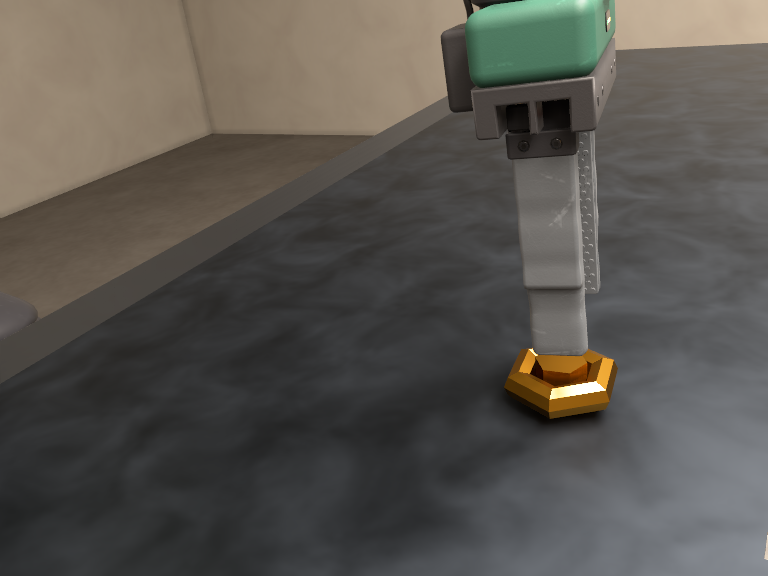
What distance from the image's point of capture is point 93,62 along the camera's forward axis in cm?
424.0

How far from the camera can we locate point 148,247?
3142mm

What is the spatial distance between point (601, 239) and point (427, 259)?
0.133m

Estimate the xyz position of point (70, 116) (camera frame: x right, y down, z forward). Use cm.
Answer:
(-184.6, -101.0, 414.8)

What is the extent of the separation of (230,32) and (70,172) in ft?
4.632

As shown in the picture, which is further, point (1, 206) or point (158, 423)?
point (1, 206)

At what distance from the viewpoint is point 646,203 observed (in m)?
0.592

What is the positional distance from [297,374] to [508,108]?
0.682 feet

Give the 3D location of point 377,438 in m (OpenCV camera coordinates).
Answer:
(-0.003, 0.075, 0.353)

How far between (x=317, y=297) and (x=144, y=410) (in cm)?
15.1

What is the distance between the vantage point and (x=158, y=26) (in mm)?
4632

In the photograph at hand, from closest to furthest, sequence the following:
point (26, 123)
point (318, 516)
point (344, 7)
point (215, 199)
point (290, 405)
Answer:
point (318, 516) → point (290, 405) → point (215, 199) → point (26, 123) → point (344, 7)

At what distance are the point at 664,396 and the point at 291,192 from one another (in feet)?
1.580

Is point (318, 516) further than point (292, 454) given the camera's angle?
No

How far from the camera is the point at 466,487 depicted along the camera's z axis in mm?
314

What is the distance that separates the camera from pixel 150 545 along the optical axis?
306 mm

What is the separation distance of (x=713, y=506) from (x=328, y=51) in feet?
14.514

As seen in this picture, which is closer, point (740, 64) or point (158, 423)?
point (158, 423)

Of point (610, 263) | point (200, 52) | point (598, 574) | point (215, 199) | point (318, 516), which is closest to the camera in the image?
point (598, 574)

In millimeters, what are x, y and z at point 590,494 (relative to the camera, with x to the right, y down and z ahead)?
(88, 88, 301)

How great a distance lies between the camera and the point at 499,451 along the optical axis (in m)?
0.333

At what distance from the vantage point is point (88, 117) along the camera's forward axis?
4.254 metres

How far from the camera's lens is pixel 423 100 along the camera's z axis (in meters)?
4.228
